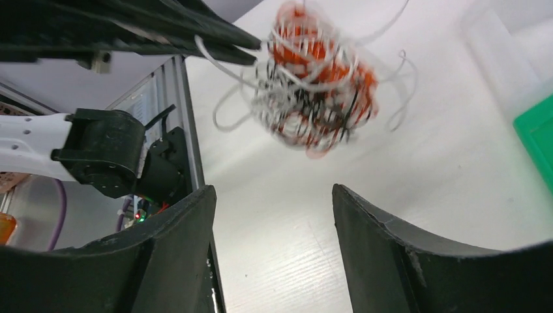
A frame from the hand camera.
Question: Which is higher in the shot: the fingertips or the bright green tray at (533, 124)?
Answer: the bright green tray at (533, 124)

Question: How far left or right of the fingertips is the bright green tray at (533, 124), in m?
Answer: 0.188 m to the right

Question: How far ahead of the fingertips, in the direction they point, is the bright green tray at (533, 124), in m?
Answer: 0.065 m

